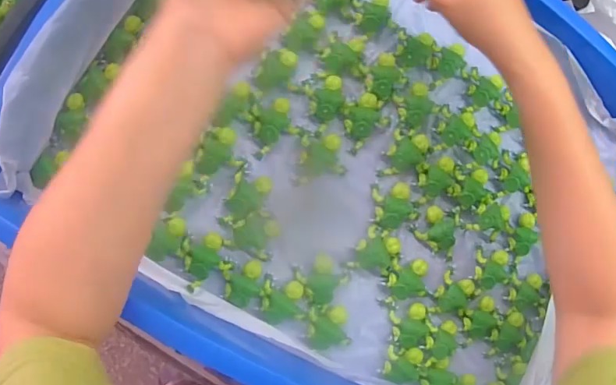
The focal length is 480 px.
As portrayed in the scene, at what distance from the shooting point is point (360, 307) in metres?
0.410

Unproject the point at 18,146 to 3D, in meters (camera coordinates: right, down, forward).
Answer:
(-0.223, -0.039, 0.322)

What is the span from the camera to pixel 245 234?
0.385 metres

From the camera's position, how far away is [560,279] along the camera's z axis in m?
0.311

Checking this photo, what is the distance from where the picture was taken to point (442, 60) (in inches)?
16.22

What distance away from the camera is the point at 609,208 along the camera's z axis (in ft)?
0.945

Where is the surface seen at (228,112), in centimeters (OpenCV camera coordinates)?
(-6.5, -6.6, 38.9)

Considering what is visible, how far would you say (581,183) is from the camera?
29.2 centimetres

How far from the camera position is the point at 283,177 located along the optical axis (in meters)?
0.407

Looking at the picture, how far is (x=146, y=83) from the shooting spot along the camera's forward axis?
239mm

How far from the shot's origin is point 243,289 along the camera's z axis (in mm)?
385

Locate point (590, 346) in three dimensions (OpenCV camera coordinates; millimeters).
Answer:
(199, 107, 284)
